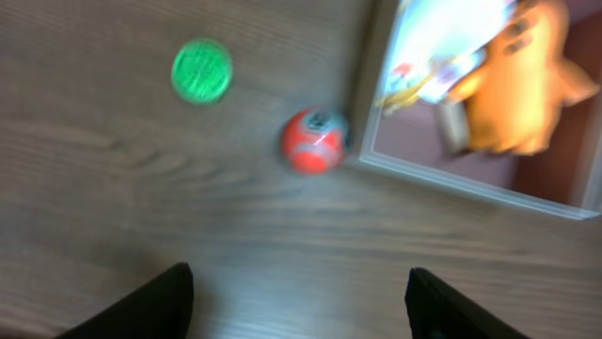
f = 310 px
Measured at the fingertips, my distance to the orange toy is 28 centimetres.
